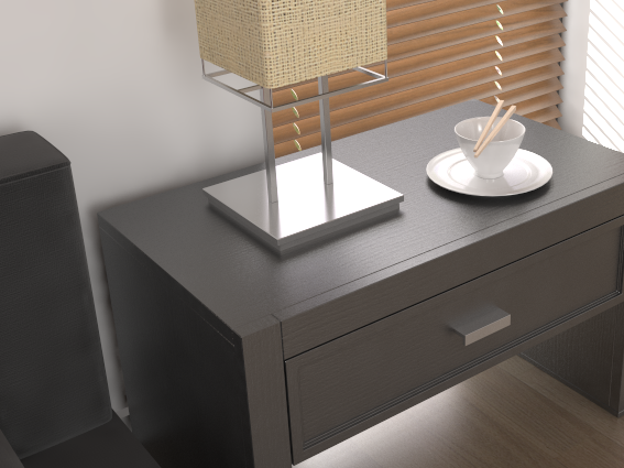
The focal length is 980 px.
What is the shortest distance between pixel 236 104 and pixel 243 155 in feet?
0.28

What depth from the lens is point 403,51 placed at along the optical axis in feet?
6.49

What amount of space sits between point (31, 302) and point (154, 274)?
0.49 feet

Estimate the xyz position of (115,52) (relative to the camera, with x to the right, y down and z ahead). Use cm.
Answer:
(-27, -25, 134)

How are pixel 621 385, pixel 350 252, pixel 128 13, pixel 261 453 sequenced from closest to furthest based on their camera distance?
1. pixel 261 453
2. pixel 350 252
3. pixel 128 13
4. pixel 621 385

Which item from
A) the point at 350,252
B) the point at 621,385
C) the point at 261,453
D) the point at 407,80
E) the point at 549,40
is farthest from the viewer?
the point at 549,40

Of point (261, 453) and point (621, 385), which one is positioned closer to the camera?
point (261, 453)

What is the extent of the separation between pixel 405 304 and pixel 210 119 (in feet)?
1.51

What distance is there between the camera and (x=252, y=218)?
1.27m

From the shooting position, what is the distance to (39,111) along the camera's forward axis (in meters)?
1.31

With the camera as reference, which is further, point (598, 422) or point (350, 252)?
point (598, 422)

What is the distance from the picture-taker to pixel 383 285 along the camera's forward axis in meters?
1.15

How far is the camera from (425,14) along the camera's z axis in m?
1.97

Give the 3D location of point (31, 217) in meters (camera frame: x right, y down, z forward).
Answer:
(-0.33, -0.02, 1.15)

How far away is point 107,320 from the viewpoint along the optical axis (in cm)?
149

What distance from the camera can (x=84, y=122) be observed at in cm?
135

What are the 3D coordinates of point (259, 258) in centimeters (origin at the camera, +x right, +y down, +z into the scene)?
(-6, 3, 121)

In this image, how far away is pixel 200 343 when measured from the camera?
117 centimetres

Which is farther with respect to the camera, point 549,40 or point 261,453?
point 549,40

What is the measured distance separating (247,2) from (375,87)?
886 mm

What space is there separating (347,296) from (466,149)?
0.34 metres

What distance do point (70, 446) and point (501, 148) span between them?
0.69 m

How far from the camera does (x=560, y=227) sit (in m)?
1.30
